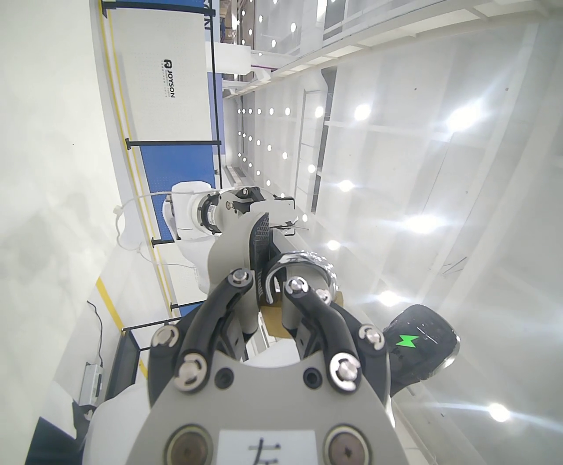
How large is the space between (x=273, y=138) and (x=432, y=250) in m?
7.370

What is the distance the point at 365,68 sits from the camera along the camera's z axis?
18.379 feet

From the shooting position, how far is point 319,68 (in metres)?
6.618

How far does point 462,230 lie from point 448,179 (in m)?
1.250

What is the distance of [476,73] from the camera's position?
380.1cm

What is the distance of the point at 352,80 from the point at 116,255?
7253mm

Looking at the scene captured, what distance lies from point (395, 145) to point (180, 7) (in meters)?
5.225

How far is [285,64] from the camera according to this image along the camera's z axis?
752.6 centimetres

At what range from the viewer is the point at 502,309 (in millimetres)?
3454

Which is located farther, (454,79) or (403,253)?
(403,253)

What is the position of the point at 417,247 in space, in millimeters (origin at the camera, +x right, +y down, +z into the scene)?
(3865, 393, 5568)

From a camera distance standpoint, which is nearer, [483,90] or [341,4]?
[483,90]

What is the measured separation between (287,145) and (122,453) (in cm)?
927.7

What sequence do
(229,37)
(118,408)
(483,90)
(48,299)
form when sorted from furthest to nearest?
(229,37) → (483,90) → (118,408) → (48,299)

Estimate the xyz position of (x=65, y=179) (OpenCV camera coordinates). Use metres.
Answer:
(-0.346, -0.089, 0.328)

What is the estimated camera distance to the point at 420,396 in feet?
15.269

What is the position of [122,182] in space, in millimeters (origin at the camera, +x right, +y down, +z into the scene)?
(-2041, -678, 2744)

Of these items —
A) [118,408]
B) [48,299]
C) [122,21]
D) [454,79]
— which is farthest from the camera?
[454,79]

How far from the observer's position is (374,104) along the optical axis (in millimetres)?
5584

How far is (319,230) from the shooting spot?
783.3 centimetres

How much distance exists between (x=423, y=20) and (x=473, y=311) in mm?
6100

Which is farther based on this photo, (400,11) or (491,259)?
(400,11)

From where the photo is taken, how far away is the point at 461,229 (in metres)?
4.700
